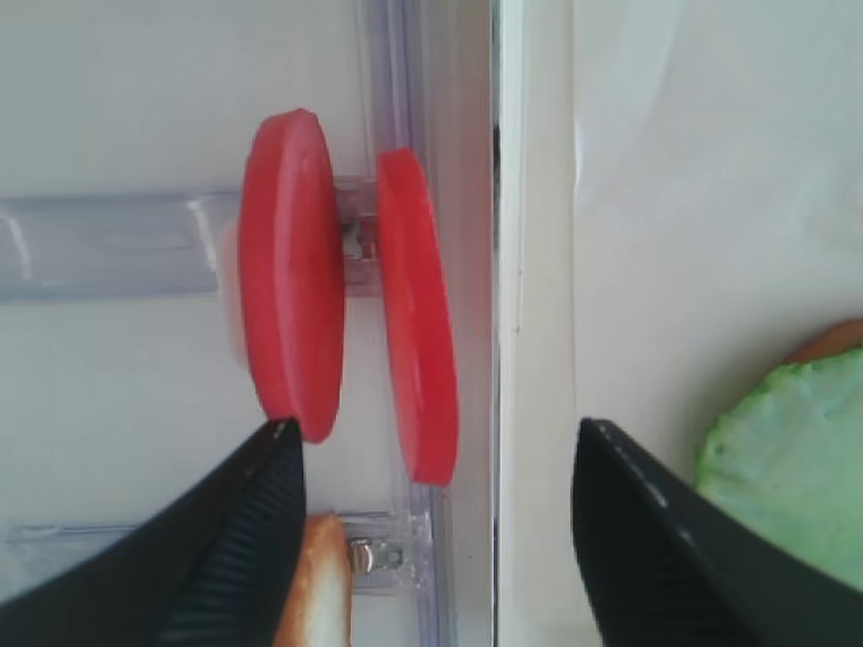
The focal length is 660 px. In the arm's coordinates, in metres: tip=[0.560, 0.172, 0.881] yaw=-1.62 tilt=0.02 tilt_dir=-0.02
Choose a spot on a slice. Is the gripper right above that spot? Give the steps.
Slice: pixel (780, 458)
Going straight down, the gripper lands at: (437, 407)
Gap right in the image ≈ 0.111 m
Gap up in the image ≈ -0.056 m
Image right, in the arm's axes = (cos(yaw), sin(yaw)) = (cos(-1.62), sin(-1.62)) = (-0.049, -0.999)
Image up, in the arm's axes = (-sin(yaw), cos(yaw)) = (0.999, -0.049)
Move = gap right · image right + gap up · image up = 0.111 · (-0.049, -0.999) + (-0.056) · (0.999, -0.049) = (-0.061, -0.108) m
Target = tip + move = (0.560, 0.172) + (-0.061, -0.108) = (0.499, 0.064) m
Distance to move = √((-0.061)² + (-0.108)²) = 0.124 m
Lined up (within 0.02 m)? 0.124 ≥ 0.02, so no
